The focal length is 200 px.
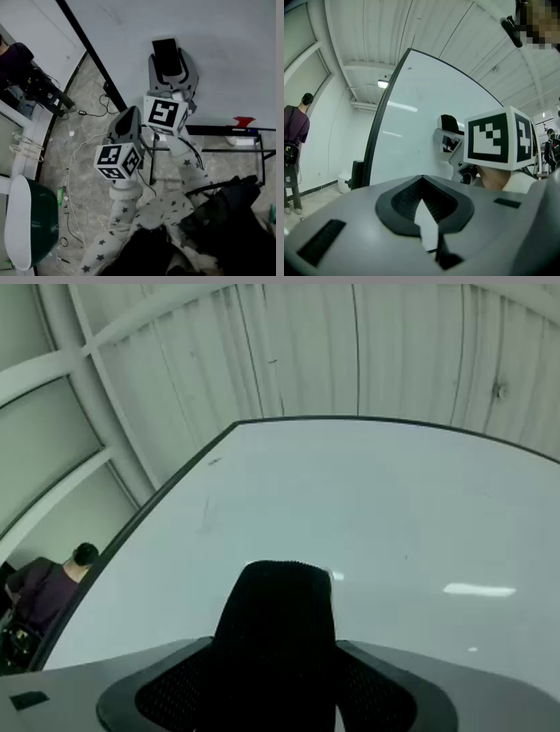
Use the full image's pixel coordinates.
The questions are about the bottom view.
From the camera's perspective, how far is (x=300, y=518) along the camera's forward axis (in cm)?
18.4

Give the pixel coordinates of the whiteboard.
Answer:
[444, 529]

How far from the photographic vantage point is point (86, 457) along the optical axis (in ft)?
4.791

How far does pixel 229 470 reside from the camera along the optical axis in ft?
0.912

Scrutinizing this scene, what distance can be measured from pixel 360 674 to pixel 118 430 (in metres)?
2.282

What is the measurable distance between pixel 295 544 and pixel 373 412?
1.538 m

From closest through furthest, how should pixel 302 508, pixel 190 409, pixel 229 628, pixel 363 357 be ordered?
pixel 229 628
pixel 302 508
pixel 363 357
pixel 190 409

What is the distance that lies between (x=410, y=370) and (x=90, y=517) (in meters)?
2.844

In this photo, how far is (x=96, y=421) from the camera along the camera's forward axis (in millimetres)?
1410

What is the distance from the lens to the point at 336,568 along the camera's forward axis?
0.138 m

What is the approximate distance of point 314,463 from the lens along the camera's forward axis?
26.4 centimetres

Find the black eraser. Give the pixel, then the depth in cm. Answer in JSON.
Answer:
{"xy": [271, 679], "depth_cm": 6.9}

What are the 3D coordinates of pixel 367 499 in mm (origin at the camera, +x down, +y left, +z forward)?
(-9, -86, 196)

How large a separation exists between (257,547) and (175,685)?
0.116 meters

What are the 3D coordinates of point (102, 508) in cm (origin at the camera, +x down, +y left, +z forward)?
(-5.1, 172.9, 160.8)

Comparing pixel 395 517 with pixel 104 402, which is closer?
pixel 395 517

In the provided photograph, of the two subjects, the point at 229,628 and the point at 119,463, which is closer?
the point at 229,628

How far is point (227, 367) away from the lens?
51.28 inches

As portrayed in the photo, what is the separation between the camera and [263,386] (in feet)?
4.431
